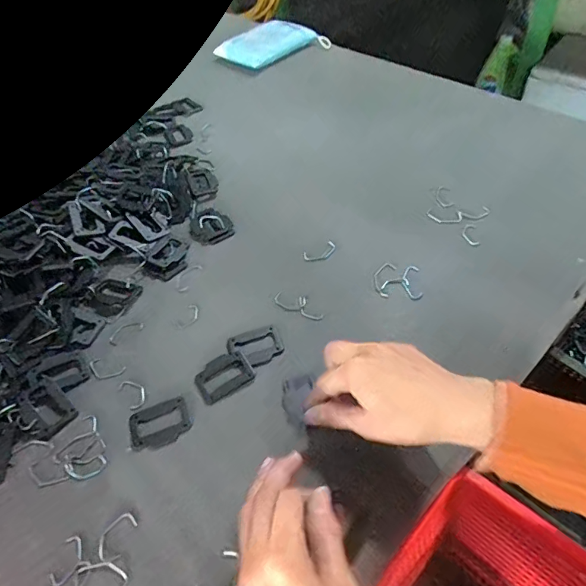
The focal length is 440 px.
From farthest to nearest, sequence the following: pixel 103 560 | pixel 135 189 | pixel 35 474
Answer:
pixel 135 189 > pixel 35 474 > pixel 103 560

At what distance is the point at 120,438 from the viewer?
0.388 meters

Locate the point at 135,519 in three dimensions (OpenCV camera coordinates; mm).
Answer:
(-122, 175, 343)

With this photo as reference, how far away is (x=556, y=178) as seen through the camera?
2.156 feet

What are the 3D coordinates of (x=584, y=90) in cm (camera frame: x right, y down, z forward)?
(92.2, -64.2, 140.1)

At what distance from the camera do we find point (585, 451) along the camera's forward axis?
0.261m

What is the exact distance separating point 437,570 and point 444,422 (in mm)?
218

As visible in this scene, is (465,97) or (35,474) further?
(465,97)

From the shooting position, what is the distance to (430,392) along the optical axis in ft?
0.972

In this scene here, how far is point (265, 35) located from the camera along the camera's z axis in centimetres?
84.4

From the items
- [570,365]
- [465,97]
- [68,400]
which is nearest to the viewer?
[68,400]

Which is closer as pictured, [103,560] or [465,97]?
[103,560]

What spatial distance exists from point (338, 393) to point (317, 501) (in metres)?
0.078

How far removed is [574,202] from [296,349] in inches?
19.94

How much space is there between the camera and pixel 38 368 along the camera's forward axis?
0.430m

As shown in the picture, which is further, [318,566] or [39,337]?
[39,337]

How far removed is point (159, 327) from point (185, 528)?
0.645 ft

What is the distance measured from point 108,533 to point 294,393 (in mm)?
180

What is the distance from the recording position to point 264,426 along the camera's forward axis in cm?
38.2

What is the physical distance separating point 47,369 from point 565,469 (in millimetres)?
434

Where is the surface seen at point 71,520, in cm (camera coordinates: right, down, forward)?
(-17.5, 17.9, 34.9)

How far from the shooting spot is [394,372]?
0.311 metres

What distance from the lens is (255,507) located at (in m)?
0.282
